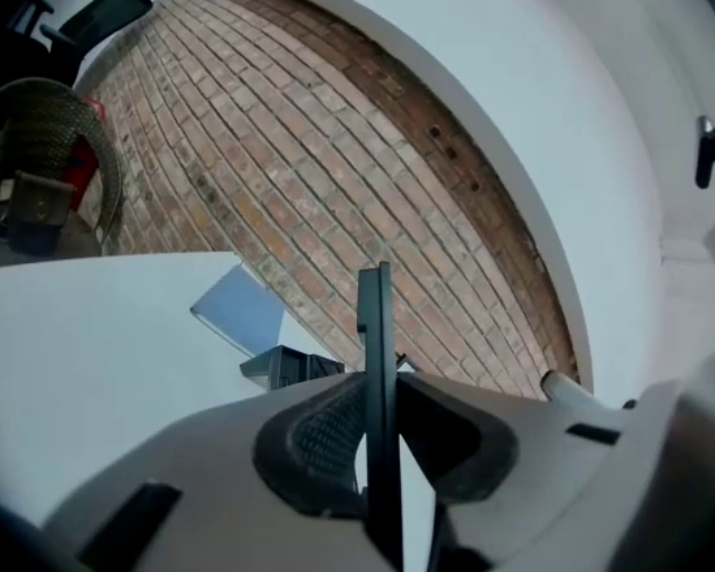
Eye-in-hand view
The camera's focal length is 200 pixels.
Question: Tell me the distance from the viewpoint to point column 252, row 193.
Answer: Approximately 0.447 meters.

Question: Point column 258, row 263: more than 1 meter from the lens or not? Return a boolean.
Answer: False

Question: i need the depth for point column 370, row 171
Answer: Around 0.453 meters.

